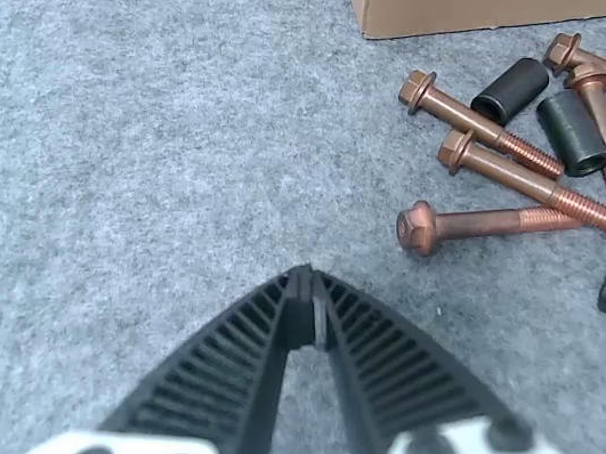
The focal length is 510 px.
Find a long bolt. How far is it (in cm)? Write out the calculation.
Pixel: (460, 152)
Opposite edges: (443, 142), (603, 231)
Size in the image = sqrt((603 - 443)^2 + (231 - 142)^2) = 183 px
True size: about 6.9 cm
Distance from the camera = focal length * true size / size in the image = 510 * 6.9 / 183 = 19.2 cm
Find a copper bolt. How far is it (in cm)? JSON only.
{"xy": [564, 55], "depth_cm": 23.7}
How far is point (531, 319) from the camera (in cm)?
18.5
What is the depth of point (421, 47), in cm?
25.0
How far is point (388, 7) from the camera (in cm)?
23.4
